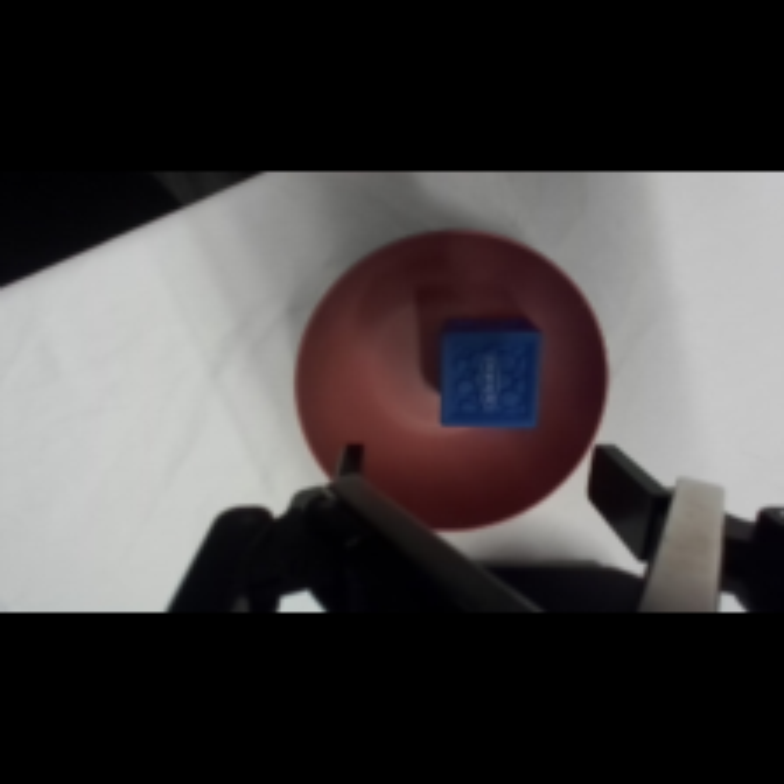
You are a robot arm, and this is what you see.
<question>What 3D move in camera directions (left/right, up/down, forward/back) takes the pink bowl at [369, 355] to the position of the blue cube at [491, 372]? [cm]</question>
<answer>right 6.9, down 1.4, back 4.9</answer>
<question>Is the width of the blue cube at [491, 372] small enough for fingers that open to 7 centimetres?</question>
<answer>yes</answer>
